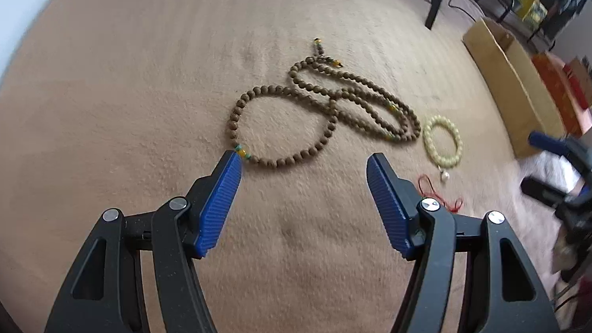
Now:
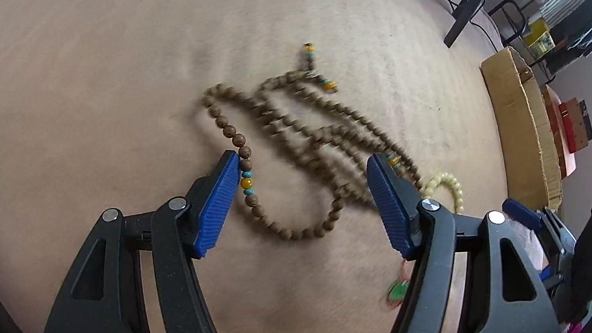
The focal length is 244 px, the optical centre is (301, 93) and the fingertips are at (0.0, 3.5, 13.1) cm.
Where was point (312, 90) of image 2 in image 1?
[325, 66]
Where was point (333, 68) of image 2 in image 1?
[336, 52]
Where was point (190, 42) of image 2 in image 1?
[238, 47]
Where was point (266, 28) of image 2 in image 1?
[286, 32]
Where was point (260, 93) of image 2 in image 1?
[292, 72]
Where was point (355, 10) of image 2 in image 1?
[346, 12]
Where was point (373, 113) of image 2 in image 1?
[371, 77]
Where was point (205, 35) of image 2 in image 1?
[246, 42]
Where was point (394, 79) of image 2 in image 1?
[383, 55]
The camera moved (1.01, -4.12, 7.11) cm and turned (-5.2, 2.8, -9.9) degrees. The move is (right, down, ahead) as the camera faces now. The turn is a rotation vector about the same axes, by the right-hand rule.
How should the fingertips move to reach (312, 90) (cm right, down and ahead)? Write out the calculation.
In image 1: (325, 66)
Lens distortion: small
Corrected for the turn = (325, 66) rotated by (5.2, -2.8, 9.9) degrees = (320, 47)
Shift in y = 47 - 90 = -43 px
Pixels from centre = 47 - 93 = -46 px
Depth = (focal length * move down - pixels from centre * move ahead) / shift = (244 * (-4.12) - (-46) * 7.11) / (-43) = (-1005.28 - (-327.06)) / (-43) = -678.22 / (-43) = 15.8 cm
Right of the camera = (x - centre x) * depth / focal length = (312 - 301) * 15.8 / 244 = 0.7 cm
Down from the camera = (y - centre y) * depth / focal length = (90 - 93) * 15.8 / 244 = -0.2 cm
From the fingertips = (right, down, depth) - fingertips = (0.7, -0.2, 15.8) - (0.0, 3.5, 13.1) = (0.7, -3.7, 2.7) cm
Between the fingers? no
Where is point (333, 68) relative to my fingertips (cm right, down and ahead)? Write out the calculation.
In image 1: (336, 52)
Lens distortion: small
Corrected for the turn = (336, 52) rotated by (5.2, -2.8, 9.9) degrees = (333, 35)
Shift in y = 35 - 68 = -33 px
Pixels from centre = 35 - 93 = -58 px
Depth = (focal length * move down - pixels from centre * move ahead) / shift = (244 * (-4.12) - (-58) * 7.11) / (-33) = (-1005.28 - (-412.38)) / (-33) = -592.9 / (-33) = 18.0 cm
Right of the camera = (x - centre x) * depth / focal length = (333 - 301) * 18.0 / 244 = 2.4 cm
Down from the camera = (y - centre y) * depth / focal length = (68 - 93) * 18.0 / 244 = -1.8 cm
From the fingertips = (right, down, depth) - fingertips = (2.4, -1.8, 18.0) - (0.0, 3.5, 13.1) = (2.4, -5.3, 4.9) cm
Between the fingers? no
